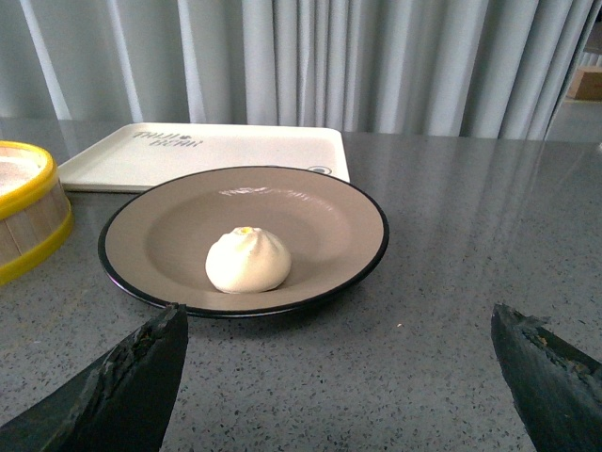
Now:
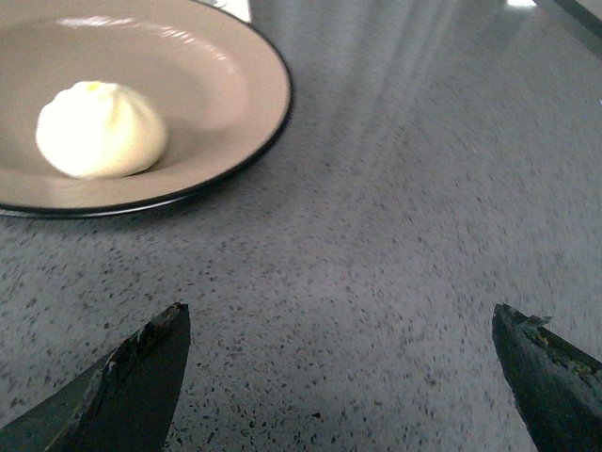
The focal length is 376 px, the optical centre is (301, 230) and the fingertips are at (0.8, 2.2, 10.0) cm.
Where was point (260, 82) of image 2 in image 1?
[360, 223]
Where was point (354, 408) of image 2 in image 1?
out of view
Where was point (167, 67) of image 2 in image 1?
[290, 217]
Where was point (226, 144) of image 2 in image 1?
[335, 269]
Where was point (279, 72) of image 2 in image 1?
[375, 215]
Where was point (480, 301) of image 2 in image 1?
out of view
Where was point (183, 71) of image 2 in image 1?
[301, 219]
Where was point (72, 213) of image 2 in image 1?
[220, 313]
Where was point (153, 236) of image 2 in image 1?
[275, 344]
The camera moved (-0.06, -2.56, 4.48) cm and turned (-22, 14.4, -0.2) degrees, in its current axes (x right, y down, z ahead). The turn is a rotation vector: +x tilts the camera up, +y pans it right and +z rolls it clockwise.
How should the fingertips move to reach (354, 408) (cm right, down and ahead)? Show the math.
Same point in image 1: out of view, so can't triangulate
Depth by eye ≈ 17.2 cm
Right of the camera = (x - centre x) * depth / focal length = (354 - 301) * 17.2 / 376 = 2.4 cm
Down from the camera = (y - centre y) * depth / focal length = (408 - 230) * 17.2 / 376 = 8.1 cm
Offset = (right, down, depth) - fingertips = (2.4, 8.1, 17.2) - (0.8, 2.2, 10.0) = (1.6, 5.9, 7.2) cm
Is that point where the fingertips would close? no
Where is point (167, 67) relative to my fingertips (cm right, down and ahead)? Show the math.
Same point in image 1: (290, 217)
Lens distortion: small, but the parallax is too slight for a reliable depth
Depth by eye ≈ 27.8 cm
Right of the camera ≈ -10.0 cm
Down from the camera ≈ -12.2 cm
Offset = (right, down, depth) - fingertips = (-10.0, -12.2, 27.8) - (0.8, 2.2, 10.0) = (-10.8, -14.4, 17.8) cm
Is that point where the fingertips would close? no
